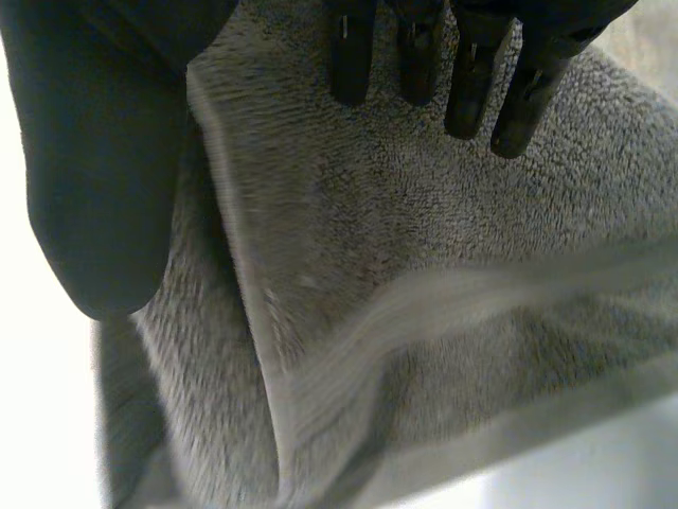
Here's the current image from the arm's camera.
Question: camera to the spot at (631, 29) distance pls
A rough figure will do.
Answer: Approx. 21in

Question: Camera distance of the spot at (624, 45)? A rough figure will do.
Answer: Approx. 21in

